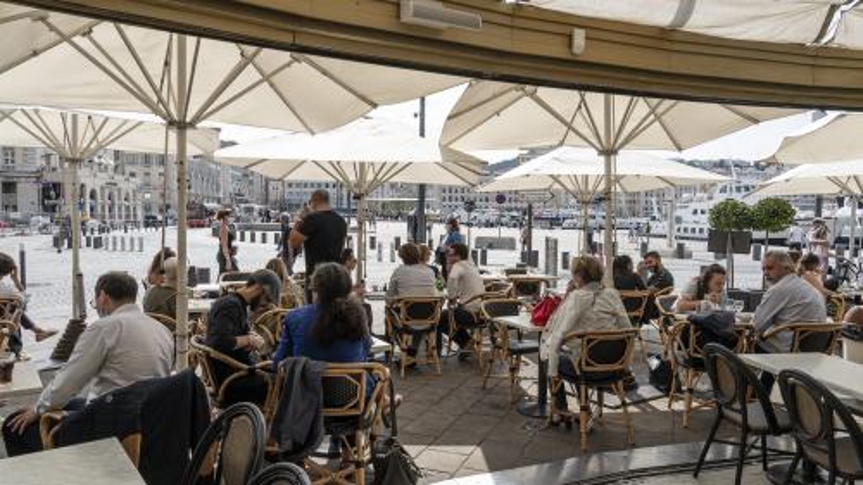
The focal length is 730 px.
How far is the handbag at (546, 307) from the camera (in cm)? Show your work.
Endpoints: (554, 293), (533, 325)
True size ≈ 28.6 cm
Size in pixels = sqrt((554 - 533)^2 + (325 - 293)^2) = 38 px
Distance from the camera = focal length * true size / size in pixels = 730 * 28.6 / 38 = 549.4 cm
